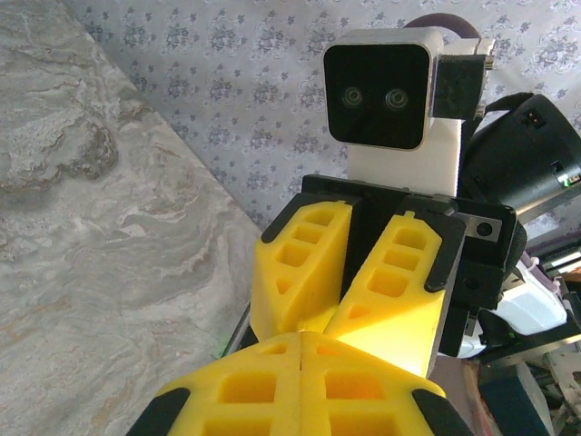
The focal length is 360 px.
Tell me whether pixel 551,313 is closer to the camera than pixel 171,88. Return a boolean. true
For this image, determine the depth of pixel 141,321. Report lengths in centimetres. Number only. 42.1
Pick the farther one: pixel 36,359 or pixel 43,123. pixel 43,123
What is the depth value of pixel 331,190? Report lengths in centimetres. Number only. 16.3
